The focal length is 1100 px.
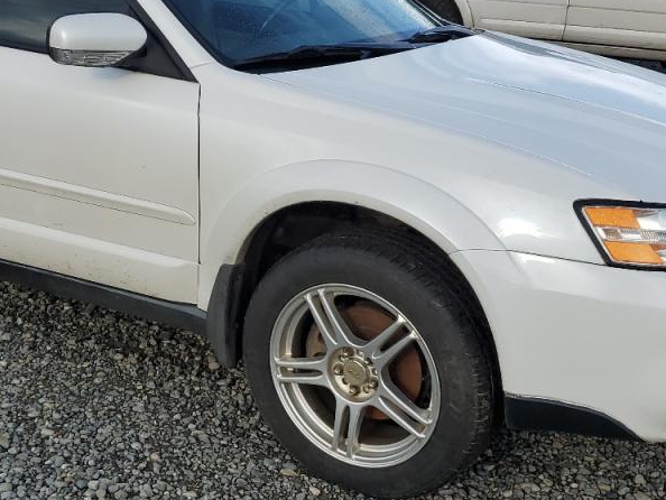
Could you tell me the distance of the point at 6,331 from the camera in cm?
417

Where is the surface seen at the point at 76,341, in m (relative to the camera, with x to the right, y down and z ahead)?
(-0.97, 0.35, 4.11)

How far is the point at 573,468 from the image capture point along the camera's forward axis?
3437 mm

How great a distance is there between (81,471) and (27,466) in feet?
0.54

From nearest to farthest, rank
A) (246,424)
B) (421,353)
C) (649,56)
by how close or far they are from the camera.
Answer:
(421,353), (246,424), (649,56)

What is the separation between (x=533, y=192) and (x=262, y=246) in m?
0.84

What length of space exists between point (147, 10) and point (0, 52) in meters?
0.58

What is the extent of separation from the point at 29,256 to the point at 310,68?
1.15 meters

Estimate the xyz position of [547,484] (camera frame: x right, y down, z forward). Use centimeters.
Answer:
(61, 68, 333)

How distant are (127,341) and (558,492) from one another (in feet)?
5.54

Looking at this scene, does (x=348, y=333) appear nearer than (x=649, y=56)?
Yes

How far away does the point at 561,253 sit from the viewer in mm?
2801

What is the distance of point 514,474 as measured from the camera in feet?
11.1

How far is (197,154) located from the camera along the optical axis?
3215 mm

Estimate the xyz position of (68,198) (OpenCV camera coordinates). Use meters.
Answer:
(-0.85, -0.16, 3.48)

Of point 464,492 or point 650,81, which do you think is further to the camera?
point 650,81

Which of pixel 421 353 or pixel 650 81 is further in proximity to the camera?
pixel 650 81

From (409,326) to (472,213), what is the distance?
36cm

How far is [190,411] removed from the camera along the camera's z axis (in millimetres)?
3646

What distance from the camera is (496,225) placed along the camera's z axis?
2840 mm

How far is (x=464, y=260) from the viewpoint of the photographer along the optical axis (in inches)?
113

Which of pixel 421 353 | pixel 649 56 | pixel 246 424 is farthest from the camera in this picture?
pixel 649 56

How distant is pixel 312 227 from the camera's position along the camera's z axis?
330 centimetres
